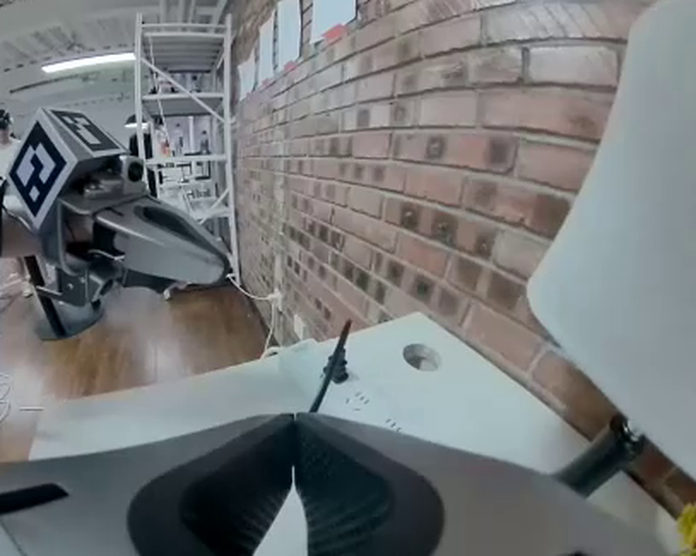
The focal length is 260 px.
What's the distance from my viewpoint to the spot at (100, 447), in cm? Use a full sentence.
The depth of the spot at (100, 447) is 15.8 cm.

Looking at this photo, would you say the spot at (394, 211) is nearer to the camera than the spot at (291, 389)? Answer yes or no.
No

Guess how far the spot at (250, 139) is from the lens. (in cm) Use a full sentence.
The range from the camera to the spot at (250, 139) is 122.0 cm.

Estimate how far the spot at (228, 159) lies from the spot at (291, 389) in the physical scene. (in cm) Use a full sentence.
The spot at (291, 389) and the spot at (228, 159) sit about 171.6 cm from each other.

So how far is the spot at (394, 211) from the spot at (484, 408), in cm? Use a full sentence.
Going straight from the spot at (394, 211) to the spot at (484, 408) covers 37.0 cm.

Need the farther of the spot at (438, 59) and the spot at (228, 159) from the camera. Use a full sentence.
Of the spot at (438, 59) and the spot at (228, 159), the more remote from the camera is the spot at (228, 159).

